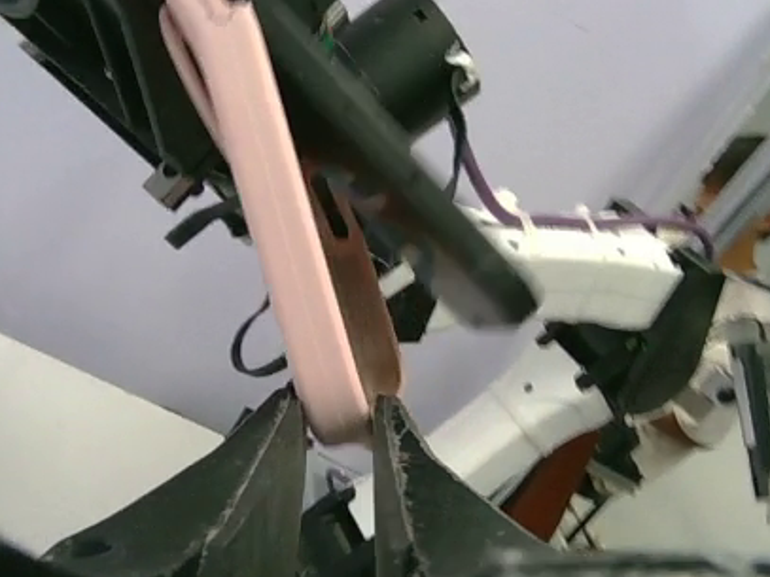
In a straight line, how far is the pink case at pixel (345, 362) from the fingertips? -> Roughly 15mm.
